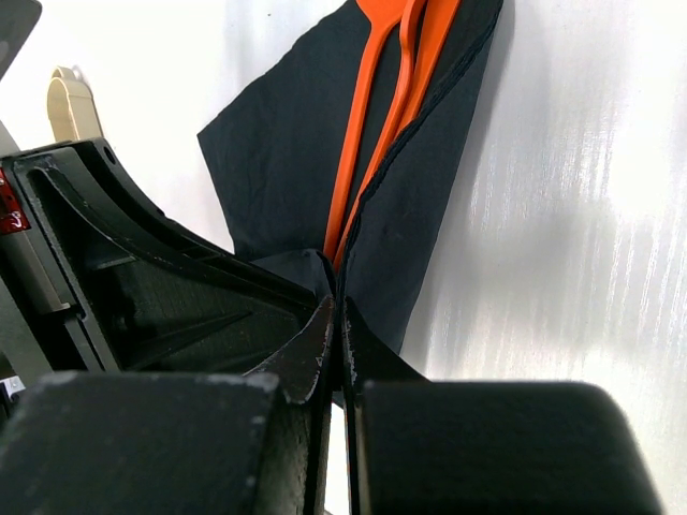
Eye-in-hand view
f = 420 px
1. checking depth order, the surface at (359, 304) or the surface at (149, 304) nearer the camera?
surface at (149, 304)
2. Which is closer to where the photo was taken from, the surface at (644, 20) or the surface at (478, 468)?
surface at (478, 468)
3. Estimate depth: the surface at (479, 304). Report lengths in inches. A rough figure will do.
7
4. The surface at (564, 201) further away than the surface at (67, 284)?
Yes
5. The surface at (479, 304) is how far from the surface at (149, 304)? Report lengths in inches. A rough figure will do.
5
